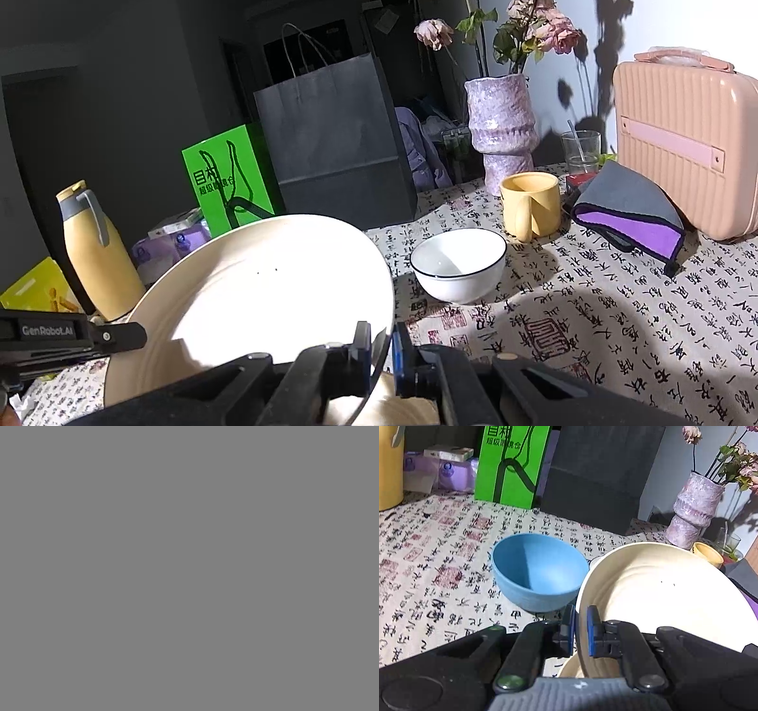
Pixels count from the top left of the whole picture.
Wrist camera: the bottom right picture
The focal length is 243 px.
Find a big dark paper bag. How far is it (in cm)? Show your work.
Location: (599, 466)
Endpoints: (554, 452), (646, 481)
Size in the image = √((646 − 554)² + (481 − 452)²) = 96 px
Physical size ≈ 25.5 cm
Depth = focal length × physical size / size in the image = 243 × 25.5 / 96 = 64.5 cm
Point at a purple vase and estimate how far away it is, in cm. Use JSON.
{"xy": [694, 506], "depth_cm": 67.7}
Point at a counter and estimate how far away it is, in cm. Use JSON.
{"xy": [404, 563], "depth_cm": 34.9}
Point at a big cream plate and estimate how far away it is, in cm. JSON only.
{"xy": [664, 597], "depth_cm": 22.2}
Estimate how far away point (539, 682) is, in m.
0.060
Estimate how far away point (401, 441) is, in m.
0.422
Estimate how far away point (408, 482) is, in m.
0.550
